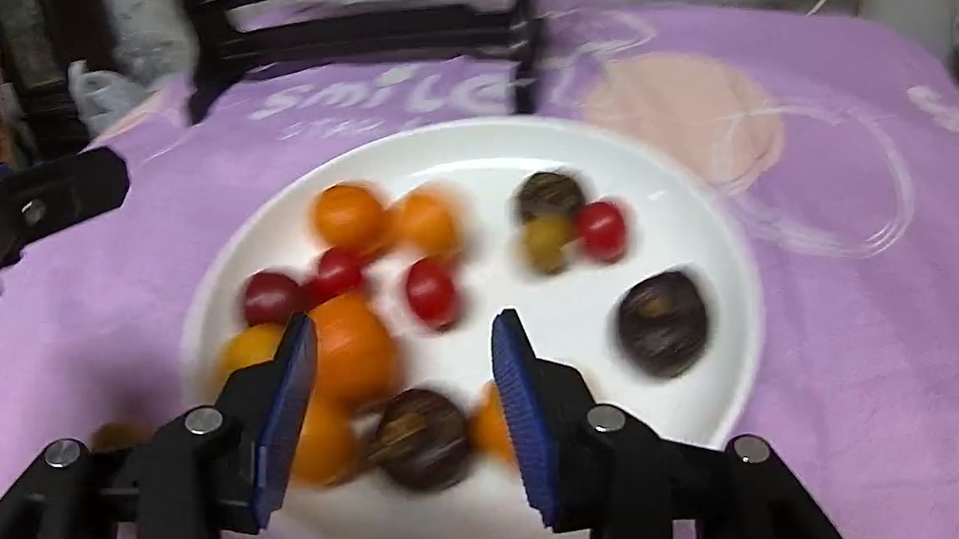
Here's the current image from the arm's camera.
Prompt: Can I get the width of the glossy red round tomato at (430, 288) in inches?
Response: The span of the glossy red round tomato at (430, 288) from edge to edge is 0.9 inches.

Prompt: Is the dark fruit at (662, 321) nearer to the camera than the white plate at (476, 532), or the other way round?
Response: Of the white plate at (476, 532) and the dark fruit at (662, 321), the one in front from the camera's view is the white plate.

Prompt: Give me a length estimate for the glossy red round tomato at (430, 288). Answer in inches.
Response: The longest visible dimension of the glossy red round tomato at (430, 288) is 1.3 inches.

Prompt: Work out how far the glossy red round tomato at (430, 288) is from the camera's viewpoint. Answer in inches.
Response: From where the picture was taken, the glossy red round tomato at (430, 288) is about 8.4 inches away.

